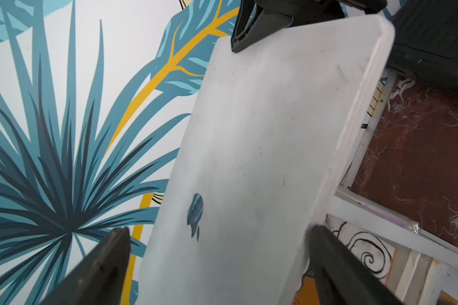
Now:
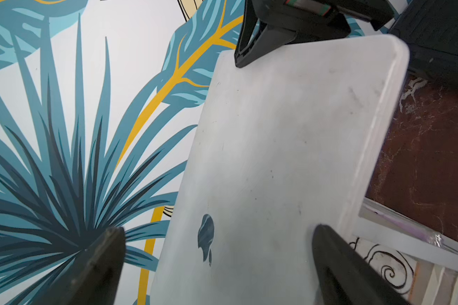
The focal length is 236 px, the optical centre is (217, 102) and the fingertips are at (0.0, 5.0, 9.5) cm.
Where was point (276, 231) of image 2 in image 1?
[261, 203]
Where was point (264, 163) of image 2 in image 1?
[255, 141]
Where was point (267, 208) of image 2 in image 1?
[254, 183]
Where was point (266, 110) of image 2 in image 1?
[260, 91]
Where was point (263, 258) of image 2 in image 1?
[248, 230]
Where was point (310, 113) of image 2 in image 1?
[299, 92]
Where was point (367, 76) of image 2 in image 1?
[354, 53]
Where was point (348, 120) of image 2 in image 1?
[334, 96]
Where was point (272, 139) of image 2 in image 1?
[264, 118]
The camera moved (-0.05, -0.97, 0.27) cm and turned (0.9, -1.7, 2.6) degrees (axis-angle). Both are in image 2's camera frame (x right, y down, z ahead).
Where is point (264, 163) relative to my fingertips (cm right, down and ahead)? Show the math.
Match in image 1: (255, 141)
Lens distortion: small, but non-square pixels can throw off triangulation
Estimated depth ~ 14.4 cm
Right of the camera ~ 2.9 cm
Down from the camera ~ 3.5 cm
From the fingertips = (right, down, depth) - fingertips = (2.9, 3.5, 14.4) - (0.0, 5.0, 9.5) = (2.9, -1.5, 4.9) cm
Between the fingers? no
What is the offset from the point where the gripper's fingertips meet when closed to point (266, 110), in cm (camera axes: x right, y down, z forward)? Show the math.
Match in image 1: (260, 91)
Lens distortion: small, but non-square pixels can throw off triangulation
Estimated depth ~ 15.7 cm
Right of the camera = (x - centre x) * depth / focal length = (266 - 217) * 15.7 / 236 = 3.3 cm
Down from the camera = (y - centre y) * depth / focal length = (110 - 102) * 15.7 / 236 = 0.5 cm
From the fingertips = (right, down, depth) - fingertips = (3.3, 0.5, 15.7) - (0.0, 5.0, 9.5) = (3.3, -4.5, 6.2) cm
Between the fingers? no
